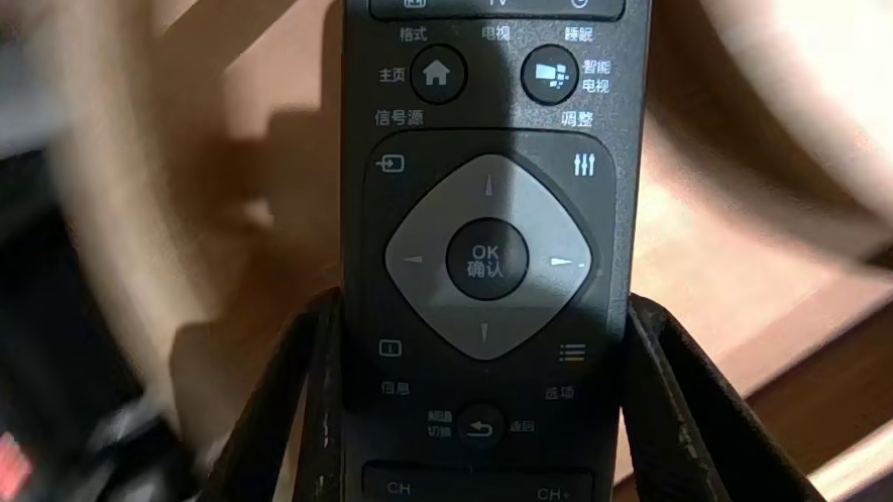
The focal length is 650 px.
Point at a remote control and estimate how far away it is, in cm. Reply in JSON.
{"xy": [487, 261], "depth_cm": 8.4}
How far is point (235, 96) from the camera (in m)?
0.257
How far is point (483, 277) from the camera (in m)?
0.084
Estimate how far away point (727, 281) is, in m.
0.282
